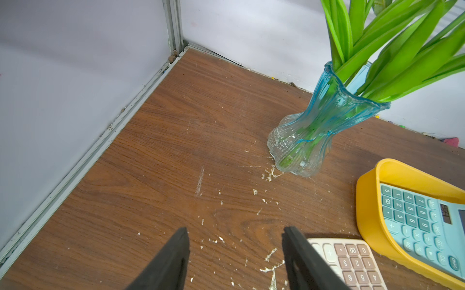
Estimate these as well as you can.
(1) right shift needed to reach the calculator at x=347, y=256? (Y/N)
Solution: Y.
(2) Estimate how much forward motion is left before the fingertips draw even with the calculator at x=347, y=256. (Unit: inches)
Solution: 3.7 inches.
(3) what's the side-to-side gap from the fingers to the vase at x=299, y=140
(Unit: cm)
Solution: 11.0 centimetres to the right.
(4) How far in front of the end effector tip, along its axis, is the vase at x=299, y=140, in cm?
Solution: 18.2 centimetres.
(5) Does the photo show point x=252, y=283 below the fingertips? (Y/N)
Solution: Y.
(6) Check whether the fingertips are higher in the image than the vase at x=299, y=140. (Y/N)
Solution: N.
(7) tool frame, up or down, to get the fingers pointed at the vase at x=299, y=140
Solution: Down.
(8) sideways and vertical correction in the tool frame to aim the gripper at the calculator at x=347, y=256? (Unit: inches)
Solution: 7.3 inches to the right; 7.2 inches down.
